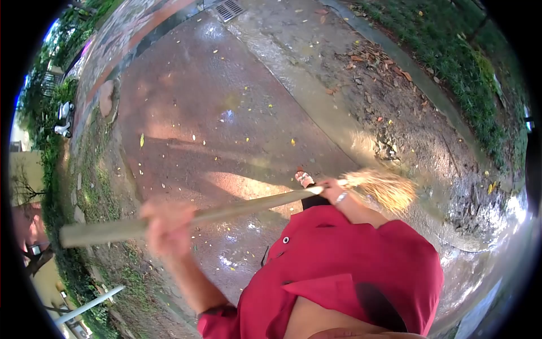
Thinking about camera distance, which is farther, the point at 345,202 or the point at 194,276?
the point at 345,202

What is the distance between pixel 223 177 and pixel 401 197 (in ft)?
5.077

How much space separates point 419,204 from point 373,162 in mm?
718

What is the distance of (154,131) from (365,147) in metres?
2.199

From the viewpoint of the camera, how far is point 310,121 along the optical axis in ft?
4.365

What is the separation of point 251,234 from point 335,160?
0.942 metres

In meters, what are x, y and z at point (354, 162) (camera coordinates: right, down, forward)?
(0.634, -0.078, 1.307)

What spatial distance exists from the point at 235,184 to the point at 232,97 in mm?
778

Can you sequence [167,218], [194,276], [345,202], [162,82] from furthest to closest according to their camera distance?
[162,82] > [345,202] > [194,276] > [167,218]

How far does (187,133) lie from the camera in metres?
1.538

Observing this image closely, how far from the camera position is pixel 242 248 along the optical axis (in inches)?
58.80

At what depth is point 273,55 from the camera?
53.93 inches

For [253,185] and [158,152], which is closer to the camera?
[253,185]

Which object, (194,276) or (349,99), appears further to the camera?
(349,99)

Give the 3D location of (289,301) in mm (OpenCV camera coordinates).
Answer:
(18, 173, 187)

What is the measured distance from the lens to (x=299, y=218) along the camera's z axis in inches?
22.17

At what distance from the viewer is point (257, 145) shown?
140.7 centimetres

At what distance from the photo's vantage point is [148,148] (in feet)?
5.420

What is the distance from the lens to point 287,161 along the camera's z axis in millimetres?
1375

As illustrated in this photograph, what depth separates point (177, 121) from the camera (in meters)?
1.549

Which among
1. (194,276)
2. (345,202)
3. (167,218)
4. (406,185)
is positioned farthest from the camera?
(406,185)

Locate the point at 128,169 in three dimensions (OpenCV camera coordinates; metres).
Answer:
(-2.049, -0.035, 1.775)

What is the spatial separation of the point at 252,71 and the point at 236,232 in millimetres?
1481
